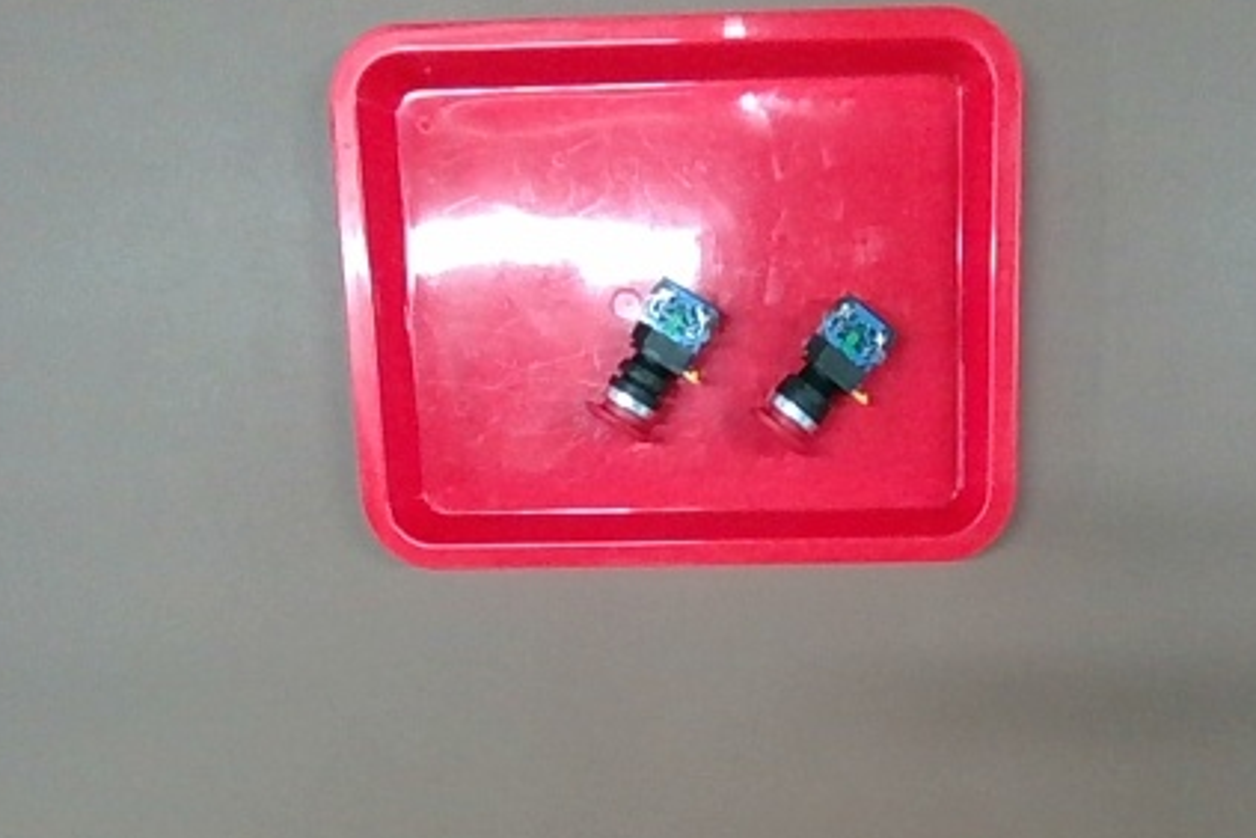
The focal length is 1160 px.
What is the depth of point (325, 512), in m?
0.618
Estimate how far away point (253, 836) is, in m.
0.655
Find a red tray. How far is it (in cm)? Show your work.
Position in the image: (497, 441)
Edge pixels: (345, 293), (1019, 284)
Span in pixels = √((1019 − 345)² + (293 − 284)²) = 674 px
Physical span ≈ 33.4 cm
Distance from the camera = focal length × physical span ÷ span in pixels = 1160 × 33.4 ÷ 674 = 57.5 cm
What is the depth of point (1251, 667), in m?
0.626
